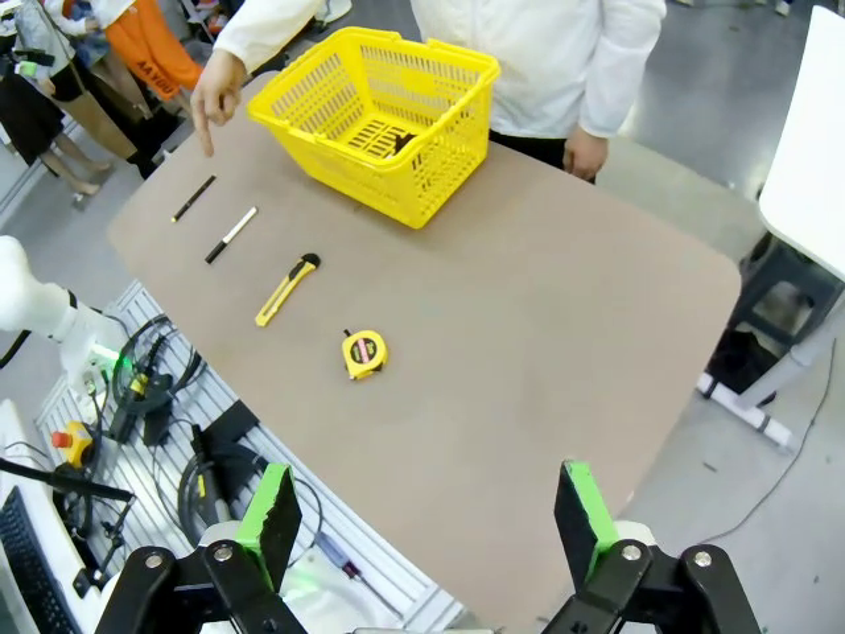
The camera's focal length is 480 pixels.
is the tape measure @ (365, 349) thinner than 100 millimeters across Yes
Give me the range from the camera to the tape measure @ (365, 349). 646 millimeters
